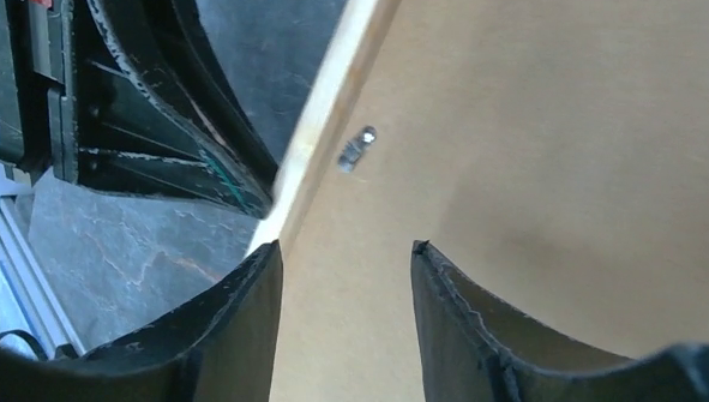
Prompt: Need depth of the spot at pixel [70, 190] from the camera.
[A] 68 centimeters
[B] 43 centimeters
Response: B

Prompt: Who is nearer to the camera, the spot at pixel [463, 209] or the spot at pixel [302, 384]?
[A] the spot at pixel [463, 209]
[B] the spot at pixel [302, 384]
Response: A

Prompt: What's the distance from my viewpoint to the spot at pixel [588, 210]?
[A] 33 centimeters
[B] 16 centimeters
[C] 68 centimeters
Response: B

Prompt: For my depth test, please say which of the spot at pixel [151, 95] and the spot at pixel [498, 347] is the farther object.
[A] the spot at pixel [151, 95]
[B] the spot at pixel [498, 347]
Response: A

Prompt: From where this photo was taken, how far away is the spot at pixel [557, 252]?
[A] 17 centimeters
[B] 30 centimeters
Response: A

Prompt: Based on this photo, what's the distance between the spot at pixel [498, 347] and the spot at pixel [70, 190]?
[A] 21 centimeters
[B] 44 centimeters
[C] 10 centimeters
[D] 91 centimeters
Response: B

